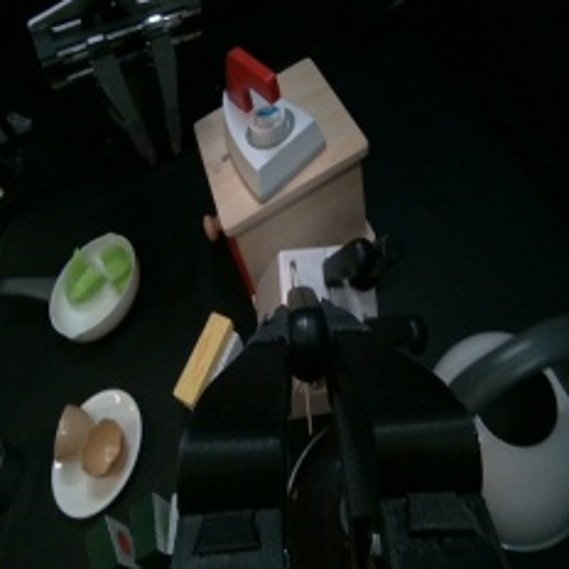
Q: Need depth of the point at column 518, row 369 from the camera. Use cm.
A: About 21.7 centimeters from the camera.
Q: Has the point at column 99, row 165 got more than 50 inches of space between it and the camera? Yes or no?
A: no
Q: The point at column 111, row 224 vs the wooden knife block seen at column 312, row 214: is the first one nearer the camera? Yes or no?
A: no
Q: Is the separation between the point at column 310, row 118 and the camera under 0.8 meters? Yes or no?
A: yes
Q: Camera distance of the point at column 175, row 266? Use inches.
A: It's roughly 20.4 inches from the lens.
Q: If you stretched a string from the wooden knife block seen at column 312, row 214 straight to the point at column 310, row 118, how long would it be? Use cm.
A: 6.8 centimeters or so.
